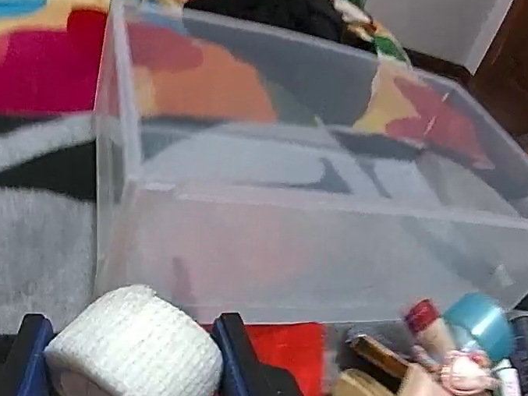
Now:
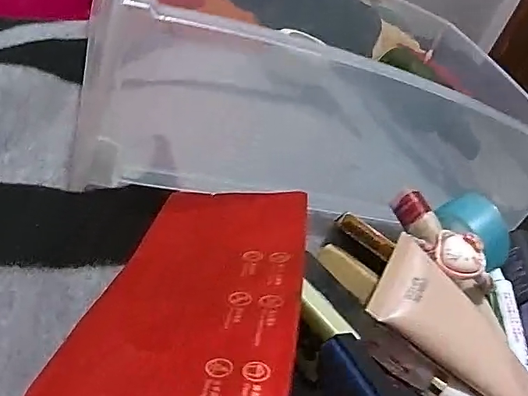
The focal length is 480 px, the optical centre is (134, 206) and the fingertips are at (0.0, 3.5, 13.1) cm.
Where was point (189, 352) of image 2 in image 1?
out of view
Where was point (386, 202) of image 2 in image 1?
[397, 308]
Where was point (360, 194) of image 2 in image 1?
[372, 296]
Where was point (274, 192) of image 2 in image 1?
[290, 323]
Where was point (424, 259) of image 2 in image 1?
[432, 386]
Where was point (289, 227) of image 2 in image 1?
[307, 368]
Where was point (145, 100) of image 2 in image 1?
[165, 235]
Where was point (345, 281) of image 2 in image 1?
out of view
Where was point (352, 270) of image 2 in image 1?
out of view
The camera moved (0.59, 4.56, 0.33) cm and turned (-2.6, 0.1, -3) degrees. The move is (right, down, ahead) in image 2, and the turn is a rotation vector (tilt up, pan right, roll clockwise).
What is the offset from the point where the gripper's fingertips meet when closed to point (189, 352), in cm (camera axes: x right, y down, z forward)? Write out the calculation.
Match in image 1: out of view, so can't triangulate
Depth: about 10.3 cm
Right of the camera = (x - centre x) * depth / focal length = (189 - 134) * 10.3 / 480 = 1.2 cm
Down from the camera = (y - centre y) * depth / focal length = (352 - 206) * 10.3 / 480 = 3.1 cm
Offset = (right, down, depth) - fingertips = (1.2, 3.1, 10.3) - (0.0, 3.5, 13.1) = (1.2, -0.4, -2.8) cm
Would closing now pinch that exact spot? maybe
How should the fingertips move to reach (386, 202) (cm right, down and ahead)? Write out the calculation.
Match in image 1: (397, 308)
Lens distortion: too large to triangulate
Depth: about 19.2 cm
Right of the camera: about 11.1 cm
Down from the camera: about -0.2 cm
Offset = (right, down, depth) - fingertips = (11.1, -0.2, 19.2) - (0.0, 3.5, 13.1) = (11.1, -3.7, 6.1) cm
Would closing now pinch that exact spot? no
